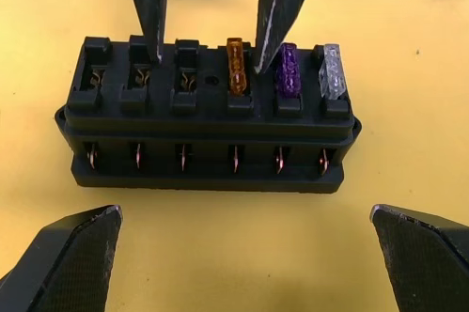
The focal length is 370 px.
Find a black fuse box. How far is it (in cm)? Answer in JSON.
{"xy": [142, 123], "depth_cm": 11.1}
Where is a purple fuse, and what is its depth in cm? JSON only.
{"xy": [289, 85], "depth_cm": 10.9}
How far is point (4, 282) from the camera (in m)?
0.063
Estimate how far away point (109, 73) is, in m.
0.120
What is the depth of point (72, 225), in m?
0.078
